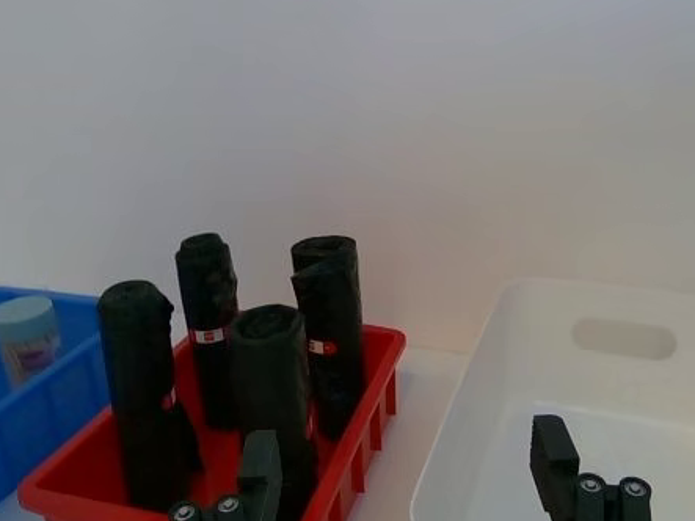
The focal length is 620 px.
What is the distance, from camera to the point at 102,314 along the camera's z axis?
14.65 inches

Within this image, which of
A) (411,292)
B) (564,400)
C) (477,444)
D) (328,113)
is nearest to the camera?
(477,444)

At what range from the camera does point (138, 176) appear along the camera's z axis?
2.161ft

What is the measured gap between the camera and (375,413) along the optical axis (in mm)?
467

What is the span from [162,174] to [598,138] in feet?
1.395

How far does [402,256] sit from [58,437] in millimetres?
325

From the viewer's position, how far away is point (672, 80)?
450 millimetres

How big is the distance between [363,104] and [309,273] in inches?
7.63

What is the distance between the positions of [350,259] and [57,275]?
471mm

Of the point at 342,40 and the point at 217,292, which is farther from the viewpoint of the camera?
the point at 342,40

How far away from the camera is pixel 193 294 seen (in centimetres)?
46.2

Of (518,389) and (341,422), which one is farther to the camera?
(518,389)

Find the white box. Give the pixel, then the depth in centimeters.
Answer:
(458,452), 36.7 centimeters

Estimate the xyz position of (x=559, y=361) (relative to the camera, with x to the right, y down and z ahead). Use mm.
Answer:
(174, 83, 498)

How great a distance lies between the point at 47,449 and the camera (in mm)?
490

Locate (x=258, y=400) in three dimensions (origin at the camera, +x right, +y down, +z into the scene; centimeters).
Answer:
(-4.8, 7.7, 34.2)

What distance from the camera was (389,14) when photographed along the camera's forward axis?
508 mm

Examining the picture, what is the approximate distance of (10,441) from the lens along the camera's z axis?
45.3cm
